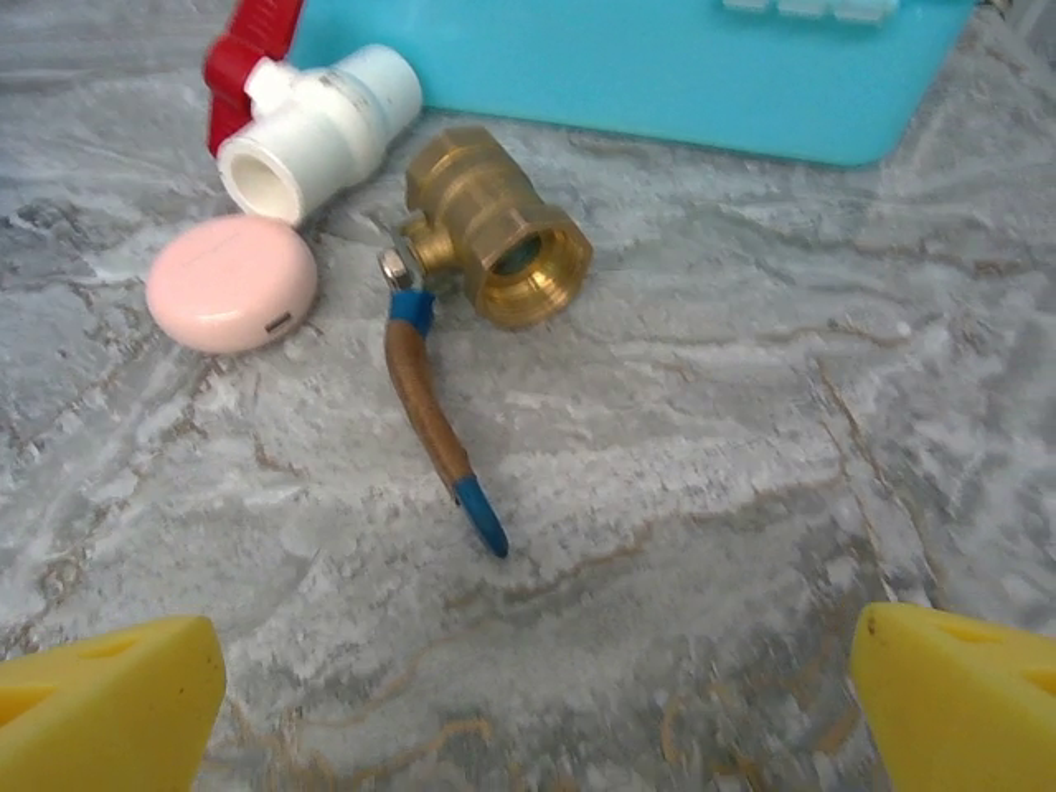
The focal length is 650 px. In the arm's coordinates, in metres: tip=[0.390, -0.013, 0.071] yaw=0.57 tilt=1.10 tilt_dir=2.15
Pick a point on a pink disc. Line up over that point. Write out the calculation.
Pink disc: pixel (231, 284)
Where the gripper would land: (542, 720)
Error right in the image ≈ -0.087 m
Error up in the image ≈ 0.110 m
Image right, in the arm's axes = (cos(yaw), sin(yaw)) = (cos(0.57), sin(0.57)) = (0.842, 0.540)
Image up, in the arm's axes = (-sin(yaw), cos(yaw)) = (-0.540, 0.842)
Move = error right × image right + error up × image up = -0.087 × (0.842, 0.540) + 0.110 × (-0.540, 0.842) = (-0.133, 0.046) m
Goal = tip + move = (0.390, -0.013) + (-0.133, 0.046) = (0.257, 0.033) m
Distance to move = √((-0.133)² + 0.046²) = 0.141 m
Already lined up (within 0.02 m)? 0.141 ≥ 0.02, so no
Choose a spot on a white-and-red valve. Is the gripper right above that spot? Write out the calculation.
White-and-red valve: pixel (314, 124)
Where the gripper would land: (542, 720)
Error right in the image ≈ -0.070 m
Error up in the image ≈ 0.166 m
Image right, in the arm's axes = (cos(yaw), sin(yaw)) = (cos(0.57), sin(0.57)) = (0.842, 0.540)
Image up, in the arm's axes = (-sin(yaw), cos(yaw)) = (-0.540, 0.842)
Move = error right × image right + error up × image up = -0.070 × (0.842, 0.540) + 0.166 × (-0.540, 0.842) = (-0.149, 0.102) m
Goal = tip + move = (0.390, -0.013) + (-0.149, 0.102) = (0.241, 0.089) m
Distance to move = √((-0.149)² + 0.102²) = 0.181 m
Lined up (within 0.02 m)? 0.181 ≥ 0.02, so no
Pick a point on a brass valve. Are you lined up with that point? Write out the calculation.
Brass valve: pixel (495, 245)
Where the gripper would land: (542, 720)
Error right in the image ≈ -0.010 m
Error up in the image ≈ 0.109 m
Image right, in the arm's axes = (cos(yaw), sin(yaw)) = (cos(0.57), sin(0.57)) = (0.842, 0.540)
Image up, in the arm's axes = (-sin(yaw), cos(yaw)) = (-0.540, 0.842)
Move = error right × image right + error up × image up = -0.010 × (0.842, 0.540) + 0.109 × (-0.540, 0.842) = (-0.067, 0.086) m
Goal = tip + move = (0.390, -0.013) + (-0.067, 0.086) = (0.323, 0.073) m
Distance to move = √((-0.067)² + 0.086²) = 0.109 m
Lined up (within 0.02 m)? 0.109 ≥ 0.02, so no
